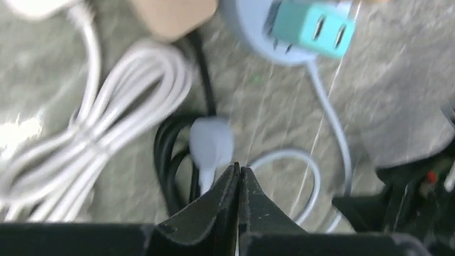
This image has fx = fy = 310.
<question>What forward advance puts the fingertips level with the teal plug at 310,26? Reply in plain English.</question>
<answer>Depth-wise, along the approach, the teal plug at 310,26 lies in front of the fingers by 3.4 inches.</answer>
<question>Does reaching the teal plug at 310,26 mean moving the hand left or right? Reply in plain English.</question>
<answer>In this image, the teal plug at 310,26 sits on the gripper's right.</answer>
